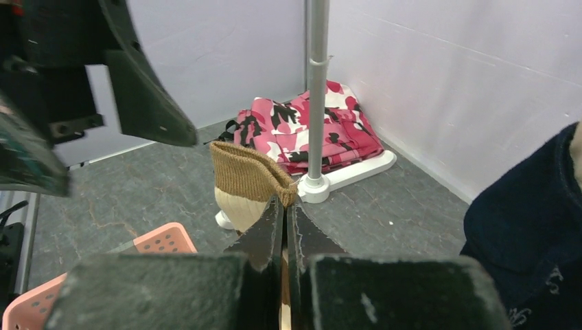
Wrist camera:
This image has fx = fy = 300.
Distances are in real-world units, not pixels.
Question: The spot at (294, 17) is how far from the spot at (108, 232)? Tell me briefly.
Answer: About 0.667 meters, straight-line.

Question: the depth at the spot at (483, 272)? Answer in a sentence.
Answer: The spot at (483, 272) sits about 0.033 meters away.

Question: the depth at the spot at (108, 232)? Answer in a sentence.
Answer: It's roughly 0.517 meters from the lens.

